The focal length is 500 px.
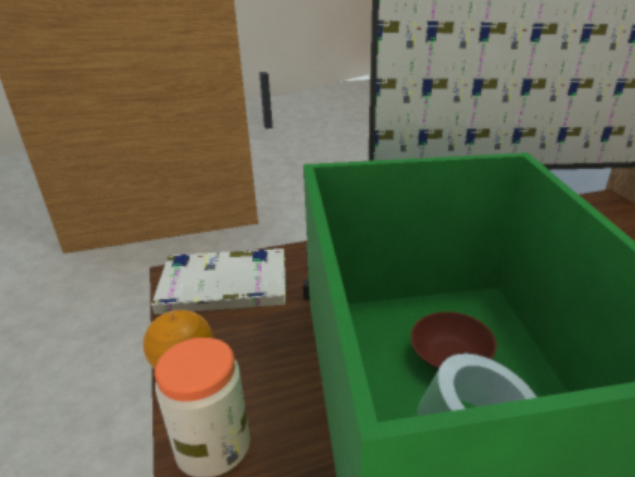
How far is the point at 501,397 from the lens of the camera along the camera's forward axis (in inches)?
18.30

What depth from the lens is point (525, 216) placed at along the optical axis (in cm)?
64.4

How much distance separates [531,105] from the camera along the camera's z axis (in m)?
0.755

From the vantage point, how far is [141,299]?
208.3 centimetres

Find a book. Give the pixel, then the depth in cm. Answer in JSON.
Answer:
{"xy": [221, 281], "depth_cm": 76.6}

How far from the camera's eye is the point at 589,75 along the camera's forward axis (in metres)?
0.732

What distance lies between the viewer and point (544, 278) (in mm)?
605

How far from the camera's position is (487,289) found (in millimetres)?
746

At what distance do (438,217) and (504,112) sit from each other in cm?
23.0

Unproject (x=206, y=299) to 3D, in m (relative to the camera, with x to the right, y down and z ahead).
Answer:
(-0.152, 0.086, 0.731)

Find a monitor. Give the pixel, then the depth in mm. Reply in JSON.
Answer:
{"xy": [555, 35], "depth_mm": 701}

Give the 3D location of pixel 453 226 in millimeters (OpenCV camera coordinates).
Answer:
(190, -17, 681)

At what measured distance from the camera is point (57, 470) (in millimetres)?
1454
